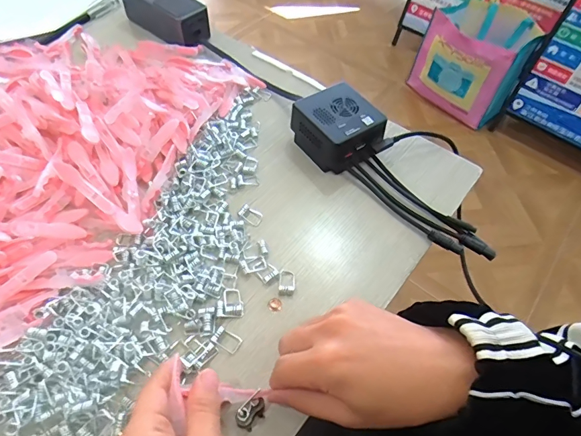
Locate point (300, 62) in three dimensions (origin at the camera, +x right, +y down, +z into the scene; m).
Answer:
(0.041, -0.660, 1.711)

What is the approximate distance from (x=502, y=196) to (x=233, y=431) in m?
1.315

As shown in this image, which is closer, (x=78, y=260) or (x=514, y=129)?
(x=78, y=260)

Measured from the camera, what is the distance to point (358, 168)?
0.430 metres

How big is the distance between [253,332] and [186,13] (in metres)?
0.432

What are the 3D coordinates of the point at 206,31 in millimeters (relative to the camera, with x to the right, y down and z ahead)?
(-116, -260, 560)

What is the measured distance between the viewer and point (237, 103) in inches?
19.14

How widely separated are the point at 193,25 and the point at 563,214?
130.1 centimetres

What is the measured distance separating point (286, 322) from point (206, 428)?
0.113m

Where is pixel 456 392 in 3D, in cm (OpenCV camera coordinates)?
(10.0, 10.5, 24.4)

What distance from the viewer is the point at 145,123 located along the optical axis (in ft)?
1.417

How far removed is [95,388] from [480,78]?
4.841 feet

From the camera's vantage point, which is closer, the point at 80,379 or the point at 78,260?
the point at 80,379

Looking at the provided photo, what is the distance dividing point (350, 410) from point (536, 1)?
1764 mm

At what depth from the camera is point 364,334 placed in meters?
0.253

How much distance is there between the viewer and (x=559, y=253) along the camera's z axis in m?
1.246

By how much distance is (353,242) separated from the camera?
0.388 m

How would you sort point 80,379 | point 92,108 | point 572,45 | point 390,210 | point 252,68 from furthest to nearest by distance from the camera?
point 572,45 > point 252,68 > point 92,108 > point 390,210 > point 80,379

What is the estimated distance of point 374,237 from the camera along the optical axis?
39.5 cm

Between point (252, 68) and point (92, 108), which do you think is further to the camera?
point (252, 68)

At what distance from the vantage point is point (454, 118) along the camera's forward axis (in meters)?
1.547

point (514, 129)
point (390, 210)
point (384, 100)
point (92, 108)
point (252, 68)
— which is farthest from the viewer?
point (384, 100)

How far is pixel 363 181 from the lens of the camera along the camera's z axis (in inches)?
16.78
